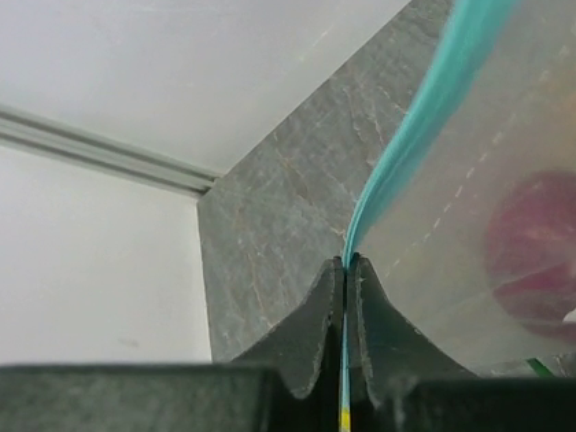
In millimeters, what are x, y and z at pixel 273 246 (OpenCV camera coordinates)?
(-13, 30, 552)

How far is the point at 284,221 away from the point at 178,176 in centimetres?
20.6

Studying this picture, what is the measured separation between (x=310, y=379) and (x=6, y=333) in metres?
0.505

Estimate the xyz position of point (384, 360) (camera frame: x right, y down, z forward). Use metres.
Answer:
(0.014, 0.021, 0.079)

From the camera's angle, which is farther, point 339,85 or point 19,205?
point 19,205

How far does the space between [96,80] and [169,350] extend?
29.0 centimetres

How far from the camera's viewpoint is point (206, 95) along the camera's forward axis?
60.9cm

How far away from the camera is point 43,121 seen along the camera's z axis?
1.970 feet

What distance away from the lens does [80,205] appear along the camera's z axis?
612mm

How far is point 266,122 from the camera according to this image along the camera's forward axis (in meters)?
0.660

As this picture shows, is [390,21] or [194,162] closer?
[390,21]

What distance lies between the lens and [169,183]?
0.695 meters

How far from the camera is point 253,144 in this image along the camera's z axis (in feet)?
2.277

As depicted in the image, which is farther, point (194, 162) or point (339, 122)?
point (194, 162)

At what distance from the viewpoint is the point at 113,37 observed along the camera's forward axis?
1.737 ft

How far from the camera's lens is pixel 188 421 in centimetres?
3.3

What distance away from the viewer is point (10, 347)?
499 millimetres

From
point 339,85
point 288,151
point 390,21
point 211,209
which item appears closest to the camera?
point 390,21

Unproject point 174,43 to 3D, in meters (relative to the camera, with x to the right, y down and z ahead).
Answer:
(-0.111, -0.171, 0.544)

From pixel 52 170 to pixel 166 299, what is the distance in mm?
185

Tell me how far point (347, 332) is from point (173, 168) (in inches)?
24.47

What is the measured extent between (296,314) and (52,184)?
56.2 cm

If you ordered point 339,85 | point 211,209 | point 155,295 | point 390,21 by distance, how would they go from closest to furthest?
point 390,21 → point 339,85 → point 155,295 → point 211,209
